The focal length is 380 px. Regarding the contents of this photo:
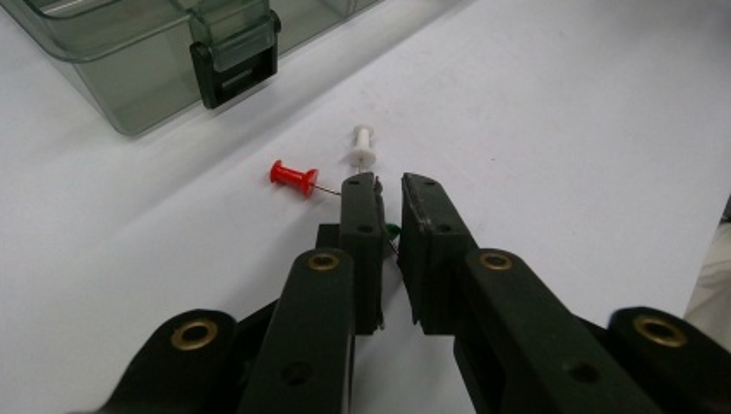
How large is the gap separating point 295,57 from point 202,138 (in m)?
0.048

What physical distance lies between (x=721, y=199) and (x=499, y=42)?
4.41 inches

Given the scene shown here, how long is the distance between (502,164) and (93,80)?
125 mm

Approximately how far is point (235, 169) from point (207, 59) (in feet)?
0.104

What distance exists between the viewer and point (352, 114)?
0.133m

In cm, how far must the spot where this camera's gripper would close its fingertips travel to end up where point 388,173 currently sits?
2.2

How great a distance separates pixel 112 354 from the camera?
8.7 cm

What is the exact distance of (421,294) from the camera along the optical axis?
0.077m

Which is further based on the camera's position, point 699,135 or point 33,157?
point 699,135

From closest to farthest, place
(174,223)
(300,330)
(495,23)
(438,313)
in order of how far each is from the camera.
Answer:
(300,330)
(438,313)
(174,223)
(495,23)

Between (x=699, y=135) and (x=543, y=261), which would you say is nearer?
(x=543, y=261)

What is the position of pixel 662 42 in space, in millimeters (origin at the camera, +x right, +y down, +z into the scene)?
(157, -87, 196)

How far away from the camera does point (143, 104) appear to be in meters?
0.104

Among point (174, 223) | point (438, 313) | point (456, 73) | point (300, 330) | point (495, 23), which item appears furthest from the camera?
point (495, 23)

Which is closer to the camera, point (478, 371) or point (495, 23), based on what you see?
point (478, 371)

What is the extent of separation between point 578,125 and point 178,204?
0.503 feet

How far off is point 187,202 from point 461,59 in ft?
0.398

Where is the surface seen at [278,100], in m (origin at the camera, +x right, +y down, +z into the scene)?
(-0.030, -0.037, 0.129)

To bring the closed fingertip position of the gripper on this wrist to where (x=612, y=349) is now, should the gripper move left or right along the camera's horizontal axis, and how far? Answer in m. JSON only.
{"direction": "right", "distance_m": 0.028}

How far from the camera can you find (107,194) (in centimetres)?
10.3

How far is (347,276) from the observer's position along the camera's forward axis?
0.211 feet

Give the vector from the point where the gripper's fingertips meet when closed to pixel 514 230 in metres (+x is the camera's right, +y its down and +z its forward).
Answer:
(0.040, 0.000, 0.011)

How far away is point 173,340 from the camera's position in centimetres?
5.4

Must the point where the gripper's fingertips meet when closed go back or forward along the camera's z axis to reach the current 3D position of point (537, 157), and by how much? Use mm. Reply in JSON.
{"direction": "forward", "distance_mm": 28}

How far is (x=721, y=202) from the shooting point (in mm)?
150

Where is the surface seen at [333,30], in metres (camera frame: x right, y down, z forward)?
(-0.013, -0.071, 0.151)

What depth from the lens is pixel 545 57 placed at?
17.0 centimetres
